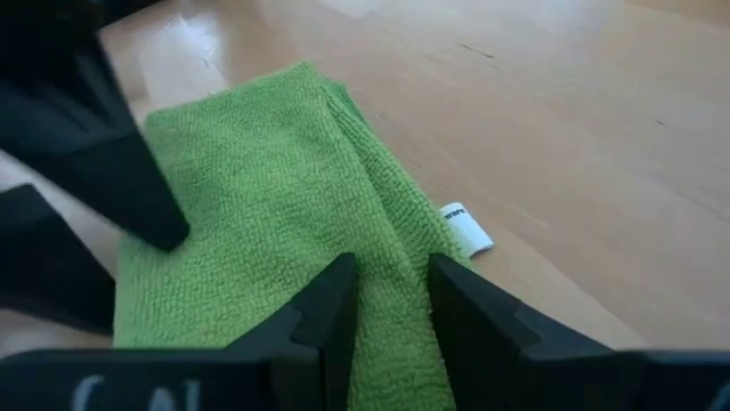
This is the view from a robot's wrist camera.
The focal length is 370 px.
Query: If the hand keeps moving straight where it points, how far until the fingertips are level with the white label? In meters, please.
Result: 0.013 m
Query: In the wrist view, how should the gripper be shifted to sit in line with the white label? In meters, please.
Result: right by 0.024 m, up by 0.007 m
